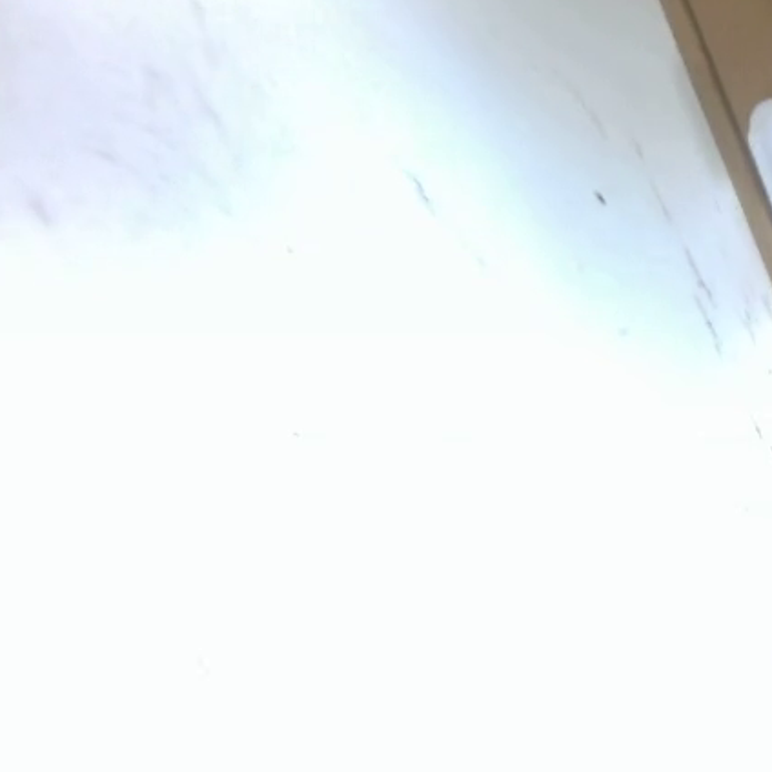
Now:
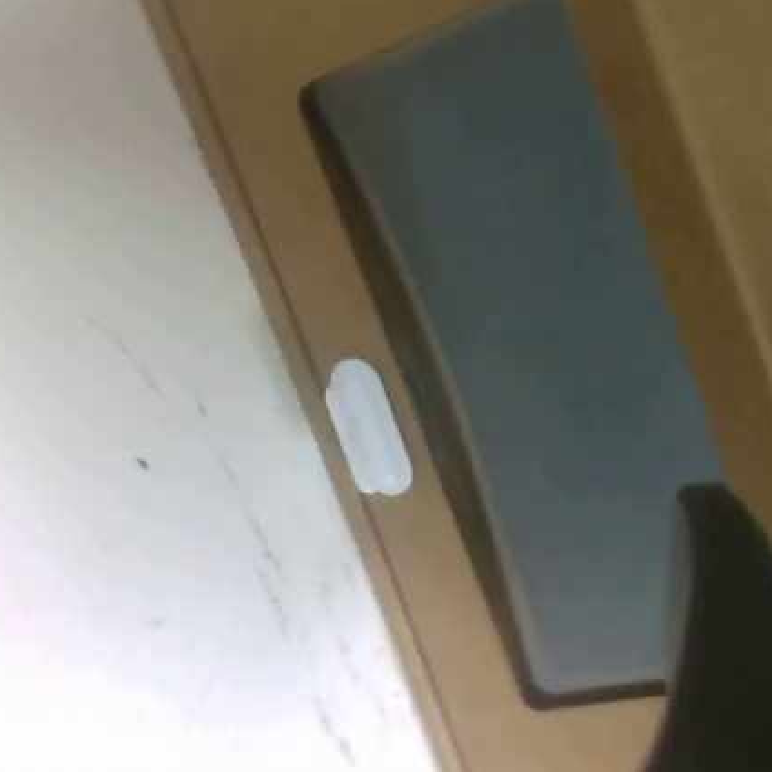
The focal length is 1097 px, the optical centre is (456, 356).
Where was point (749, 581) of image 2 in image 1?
on the gripper
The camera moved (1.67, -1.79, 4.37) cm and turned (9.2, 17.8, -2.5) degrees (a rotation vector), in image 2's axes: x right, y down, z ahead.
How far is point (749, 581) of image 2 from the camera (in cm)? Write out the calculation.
Same point in image 1: it moves with the camera, so can't triangulate
Depth by eye ~ 9.1 cm
